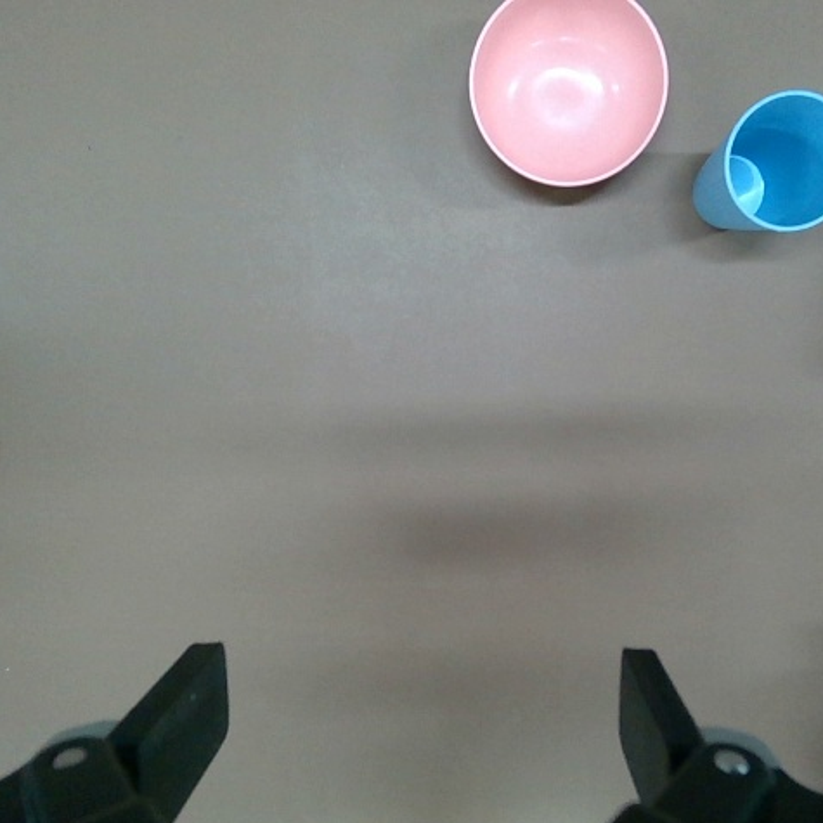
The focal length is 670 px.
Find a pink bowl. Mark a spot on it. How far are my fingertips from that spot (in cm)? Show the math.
Where the fingertips would meet: pixel (429, 662), depth ~ 16.4 cm
Pink bowl: pixel (567, 73), depth ~ 48.4 cm
Forward = object depth - fingertip depth = 48.4 - 16.4 = 32.0 cm
Right of the fingertips ~ 7.9 cm
Down from the fingertips ~ -31.0 cm
Total distance = sqrt(forward**2 + right**2 + down**2) = sqrt(32.0**2 + 7.9**2 + (-31.0)**2) = 45.2 cm
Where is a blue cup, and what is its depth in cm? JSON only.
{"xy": [784, 172], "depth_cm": 47.6}
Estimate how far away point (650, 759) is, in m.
0.122
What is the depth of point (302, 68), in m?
0.499
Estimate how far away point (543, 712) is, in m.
0.583
